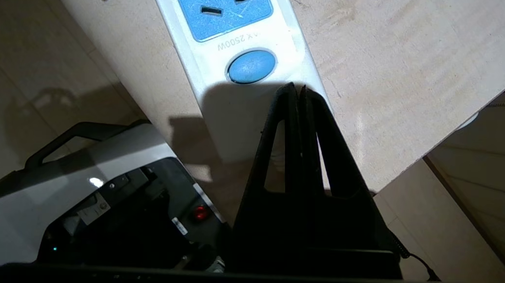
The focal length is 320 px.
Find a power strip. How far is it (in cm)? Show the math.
Position in the image: (229, 74)
Endpoints: (177, 50), (290, 4)
Size in pixels = √((290 − 177)² + (50 − 4)²) = 122 px
Real size ≈ 5.1 cm
Depth = focal length × real size / size in pixels = 320 × 5.1 / 122 = 13.4 cm
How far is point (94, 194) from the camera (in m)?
0.645
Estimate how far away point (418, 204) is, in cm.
101.2
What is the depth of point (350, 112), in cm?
17.2
